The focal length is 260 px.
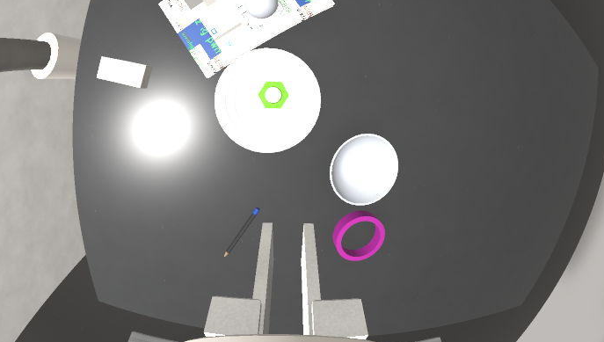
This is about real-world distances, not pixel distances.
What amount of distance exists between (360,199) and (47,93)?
2.303 feet

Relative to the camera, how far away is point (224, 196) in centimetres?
41.2

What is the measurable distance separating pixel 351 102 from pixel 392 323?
0.571 metres

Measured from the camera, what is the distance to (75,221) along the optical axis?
1.724 ft

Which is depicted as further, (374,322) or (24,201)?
(374,322)

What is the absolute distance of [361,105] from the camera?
0.402 m

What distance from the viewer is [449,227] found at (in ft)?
1.658

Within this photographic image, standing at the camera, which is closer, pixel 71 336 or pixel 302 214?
pixel 302 214

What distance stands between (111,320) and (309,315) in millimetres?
2171

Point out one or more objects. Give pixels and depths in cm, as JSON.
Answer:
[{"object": "block", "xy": [124, 72], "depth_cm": 30.6}, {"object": "bowl", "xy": [364, 169], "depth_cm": 42.9}, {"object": "nut", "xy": [283, 94], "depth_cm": 35.6}, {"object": "book", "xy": [226, 18], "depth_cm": 32.2}, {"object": "pencil", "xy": [242, 230], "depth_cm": 42.6}, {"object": "plate", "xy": [249, 110], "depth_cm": 37.5}]

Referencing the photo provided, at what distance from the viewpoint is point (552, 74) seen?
1.450 feet

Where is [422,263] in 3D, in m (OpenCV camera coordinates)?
(0.280, 0.208, 0.523)

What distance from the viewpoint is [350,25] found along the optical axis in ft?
1.184

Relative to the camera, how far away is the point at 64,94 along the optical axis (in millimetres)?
416

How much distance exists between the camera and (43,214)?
0.385m

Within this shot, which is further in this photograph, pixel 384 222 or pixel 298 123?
pixel 384 222

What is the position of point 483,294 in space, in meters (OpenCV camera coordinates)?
(0.596, 0.391, 0.625)

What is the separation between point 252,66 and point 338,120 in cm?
15.7
